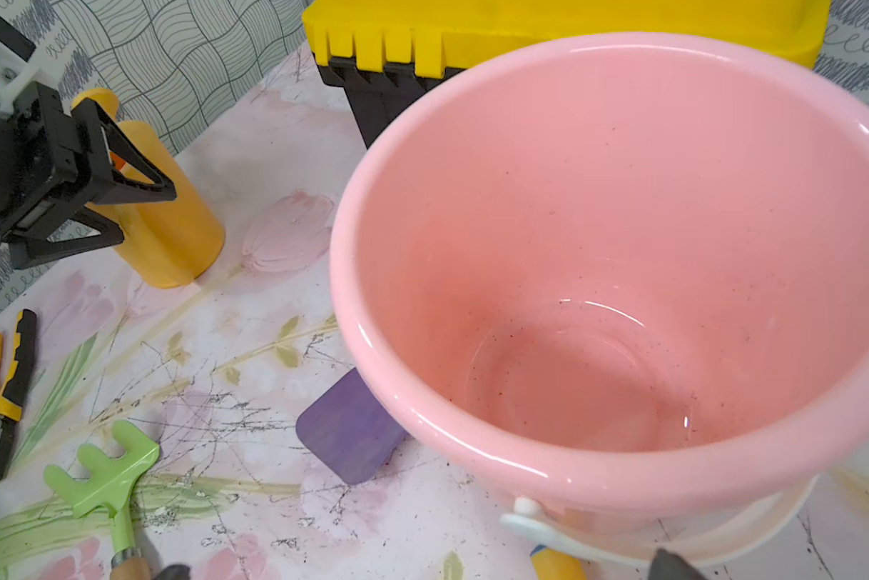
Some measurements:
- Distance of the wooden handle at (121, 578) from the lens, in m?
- I'd say 0.31 meters.
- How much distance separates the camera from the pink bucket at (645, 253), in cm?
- Approximately 30 centimeters.
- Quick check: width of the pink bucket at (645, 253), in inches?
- Something like 8 inches.
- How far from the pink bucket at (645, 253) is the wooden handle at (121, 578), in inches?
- They're about 15 inches apart.
